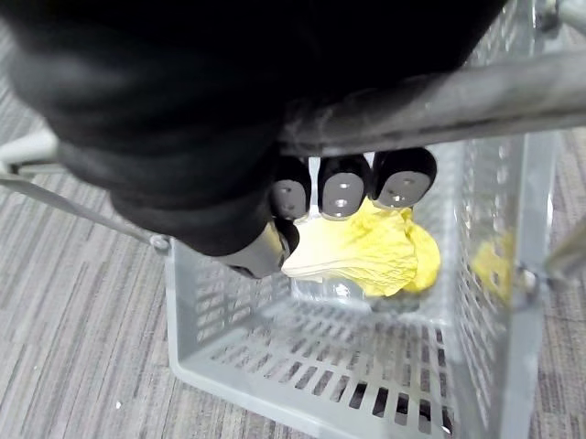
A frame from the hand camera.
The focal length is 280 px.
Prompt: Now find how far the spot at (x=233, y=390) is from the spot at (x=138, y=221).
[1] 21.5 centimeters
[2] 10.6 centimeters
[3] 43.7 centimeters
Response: [1]

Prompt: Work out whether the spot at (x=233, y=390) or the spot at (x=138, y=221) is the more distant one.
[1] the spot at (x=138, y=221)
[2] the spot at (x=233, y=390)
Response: [2]

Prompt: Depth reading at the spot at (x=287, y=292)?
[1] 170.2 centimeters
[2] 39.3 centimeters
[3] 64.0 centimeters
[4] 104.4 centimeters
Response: [2]

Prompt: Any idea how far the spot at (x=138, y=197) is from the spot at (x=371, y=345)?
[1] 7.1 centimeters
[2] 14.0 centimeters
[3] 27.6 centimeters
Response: [3]

